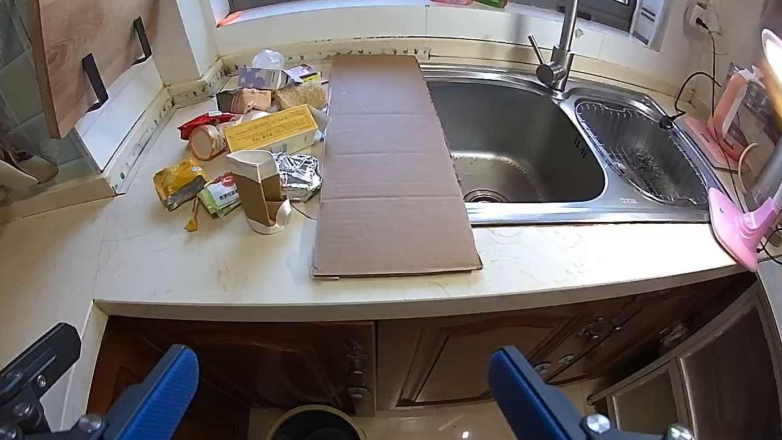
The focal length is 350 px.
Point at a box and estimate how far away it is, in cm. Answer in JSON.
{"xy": [289, 131], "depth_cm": 41.8}
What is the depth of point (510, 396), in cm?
9.0
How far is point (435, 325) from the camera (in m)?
0.419
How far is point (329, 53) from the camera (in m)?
0.648
